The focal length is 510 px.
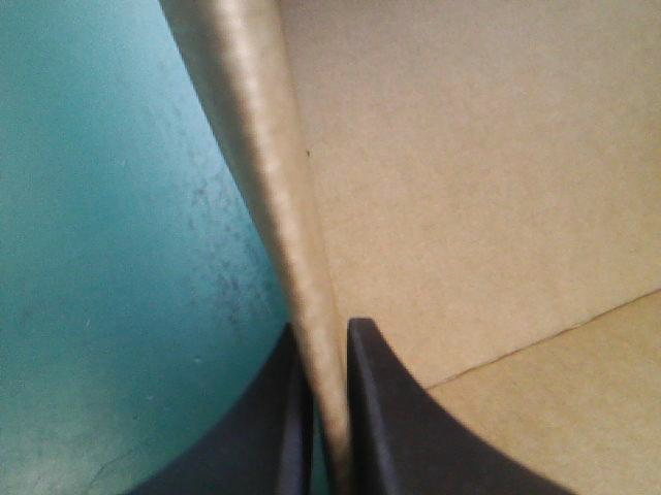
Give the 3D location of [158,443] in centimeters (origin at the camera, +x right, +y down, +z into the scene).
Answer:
(-8.7, 11.5, 26.7)

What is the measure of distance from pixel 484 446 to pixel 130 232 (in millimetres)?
260

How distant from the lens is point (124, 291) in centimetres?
28.4

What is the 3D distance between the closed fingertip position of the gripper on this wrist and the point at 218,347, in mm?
177

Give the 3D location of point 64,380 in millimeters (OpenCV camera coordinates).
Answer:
(-136, 83, 269)

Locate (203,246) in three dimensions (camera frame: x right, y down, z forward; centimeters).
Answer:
(-7.0, 1.4, 29.4)

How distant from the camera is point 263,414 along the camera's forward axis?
7.8 cm

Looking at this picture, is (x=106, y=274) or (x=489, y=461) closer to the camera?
(x=489, y=461)

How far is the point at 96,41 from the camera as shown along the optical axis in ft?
1.032

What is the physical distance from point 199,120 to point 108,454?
0.624ft

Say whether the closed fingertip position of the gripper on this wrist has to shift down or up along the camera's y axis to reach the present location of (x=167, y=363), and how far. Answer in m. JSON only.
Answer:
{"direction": "down", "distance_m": 0.045}

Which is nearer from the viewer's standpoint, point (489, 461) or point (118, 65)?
point (489, 461)

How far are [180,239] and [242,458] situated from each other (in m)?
0.240

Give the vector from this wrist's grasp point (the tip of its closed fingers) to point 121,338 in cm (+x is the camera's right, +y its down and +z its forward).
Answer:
(-11.2, 3.2, 15.7)

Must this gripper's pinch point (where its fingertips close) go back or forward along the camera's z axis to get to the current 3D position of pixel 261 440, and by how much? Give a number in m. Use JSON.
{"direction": "back", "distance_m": 0.049}

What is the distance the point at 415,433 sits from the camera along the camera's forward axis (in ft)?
0.235

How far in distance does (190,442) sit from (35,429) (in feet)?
0.253

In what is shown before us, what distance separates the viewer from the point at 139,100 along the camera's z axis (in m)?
0.310

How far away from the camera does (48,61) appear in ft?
1.014

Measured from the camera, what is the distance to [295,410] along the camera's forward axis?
0.079 meters

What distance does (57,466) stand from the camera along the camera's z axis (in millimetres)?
259

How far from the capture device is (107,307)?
0.281 m

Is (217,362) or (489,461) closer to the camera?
(489,461)

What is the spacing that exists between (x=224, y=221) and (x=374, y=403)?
0.756ft

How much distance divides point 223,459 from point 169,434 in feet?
0.748
